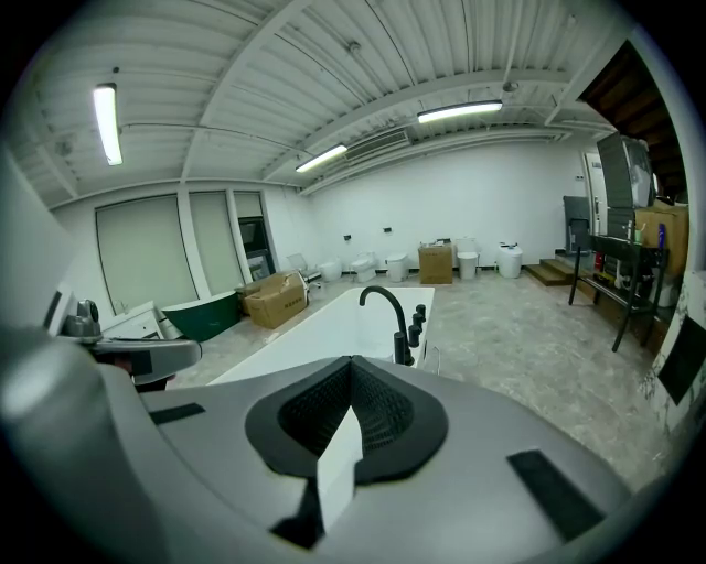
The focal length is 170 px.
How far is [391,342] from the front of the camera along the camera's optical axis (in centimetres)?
114.0

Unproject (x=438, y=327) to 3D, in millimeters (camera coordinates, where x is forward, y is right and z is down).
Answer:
(1445, 816, 456)

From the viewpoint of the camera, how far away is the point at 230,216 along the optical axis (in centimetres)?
268.0

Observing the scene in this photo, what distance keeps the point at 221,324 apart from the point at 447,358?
285.7 cm

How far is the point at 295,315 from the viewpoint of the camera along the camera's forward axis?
7.461 feet

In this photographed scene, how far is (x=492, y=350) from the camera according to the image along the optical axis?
97.2cm

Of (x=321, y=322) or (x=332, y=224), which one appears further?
(x=332, y=224)

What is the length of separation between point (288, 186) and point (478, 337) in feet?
15.203

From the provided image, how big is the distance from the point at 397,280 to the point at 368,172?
238.2 centimetres

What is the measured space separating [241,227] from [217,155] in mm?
1491

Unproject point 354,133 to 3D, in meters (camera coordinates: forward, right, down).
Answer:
(2.255, 0.037, -2.444)

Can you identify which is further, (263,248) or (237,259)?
(263,248)

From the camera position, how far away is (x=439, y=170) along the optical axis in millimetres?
2538

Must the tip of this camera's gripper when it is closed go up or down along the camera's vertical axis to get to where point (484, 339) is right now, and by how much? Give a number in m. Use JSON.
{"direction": "down", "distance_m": 0.439}

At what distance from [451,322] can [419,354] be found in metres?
1.222

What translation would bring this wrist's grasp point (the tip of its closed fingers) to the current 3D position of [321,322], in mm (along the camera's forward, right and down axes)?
(908, -186, 214)

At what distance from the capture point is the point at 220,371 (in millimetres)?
1250

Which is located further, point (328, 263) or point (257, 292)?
point (328, 263)

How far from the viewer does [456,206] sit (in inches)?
102.51

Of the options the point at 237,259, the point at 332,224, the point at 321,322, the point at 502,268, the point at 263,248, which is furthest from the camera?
the point at 332,224

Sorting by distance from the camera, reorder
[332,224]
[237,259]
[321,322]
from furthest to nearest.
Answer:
[332,224] → [237,259] → [321,322]

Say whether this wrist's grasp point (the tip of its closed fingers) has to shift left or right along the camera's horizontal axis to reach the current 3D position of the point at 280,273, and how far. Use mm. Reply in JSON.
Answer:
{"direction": "left", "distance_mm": 1097}

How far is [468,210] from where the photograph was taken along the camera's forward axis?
2.513 metres

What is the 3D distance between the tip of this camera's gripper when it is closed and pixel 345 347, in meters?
1.105

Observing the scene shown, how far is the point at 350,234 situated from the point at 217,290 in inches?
121.93

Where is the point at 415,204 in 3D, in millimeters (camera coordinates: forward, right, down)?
(2991, 1234, -1485)

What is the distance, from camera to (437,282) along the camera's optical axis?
8.242 feet
